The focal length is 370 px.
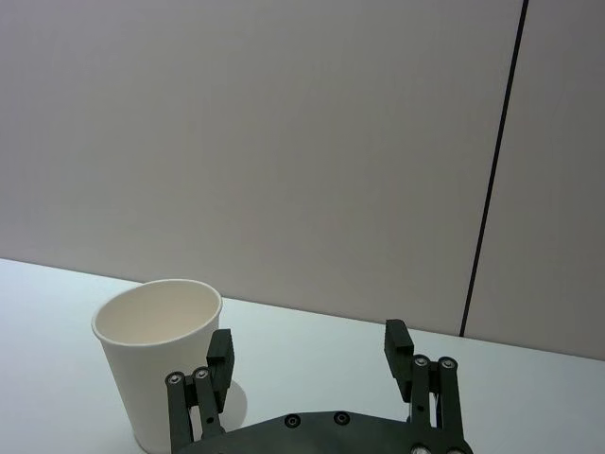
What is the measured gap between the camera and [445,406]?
12.6 centimetres

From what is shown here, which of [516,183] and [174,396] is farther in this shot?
[516,183]

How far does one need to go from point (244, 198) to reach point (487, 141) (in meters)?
0.262

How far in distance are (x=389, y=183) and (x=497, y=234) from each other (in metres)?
0.118

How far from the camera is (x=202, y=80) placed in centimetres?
40.2

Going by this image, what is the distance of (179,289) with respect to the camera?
303mm

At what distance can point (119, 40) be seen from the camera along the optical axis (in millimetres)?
412

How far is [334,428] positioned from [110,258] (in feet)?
1.700

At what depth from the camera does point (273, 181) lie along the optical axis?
421 millimetres

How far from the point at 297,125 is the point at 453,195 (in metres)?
0.174

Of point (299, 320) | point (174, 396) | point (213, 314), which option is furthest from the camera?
point (299, 320)

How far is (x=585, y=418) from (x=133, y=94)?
0.560 m

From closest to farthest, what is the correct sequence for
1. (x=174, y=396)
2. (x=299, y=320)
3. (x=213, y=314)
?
(x=174, y=396), (x=213, y=314), (x=299, y=320)

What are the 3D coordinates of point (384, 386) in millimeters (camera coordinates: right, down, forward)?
(80, 153, 356)

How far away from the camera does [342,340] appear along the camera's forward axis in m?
0.419

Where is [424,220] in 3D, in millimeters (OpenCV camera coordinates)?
(130, -7, 388)

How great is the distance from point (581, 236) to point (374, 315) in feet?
0.737

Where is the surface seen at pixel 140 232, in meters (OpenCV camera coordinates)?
(-0.217, 0.006, 0.503)

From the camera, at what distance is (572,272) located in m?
0.364

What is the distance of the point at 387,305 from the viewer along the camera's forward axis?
43.7 centimetres

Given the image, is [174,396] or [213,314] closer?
[174,396]

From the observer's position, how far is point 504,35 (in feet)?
1.018

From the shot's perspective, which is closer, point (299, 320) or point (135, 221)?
point (299, 320)
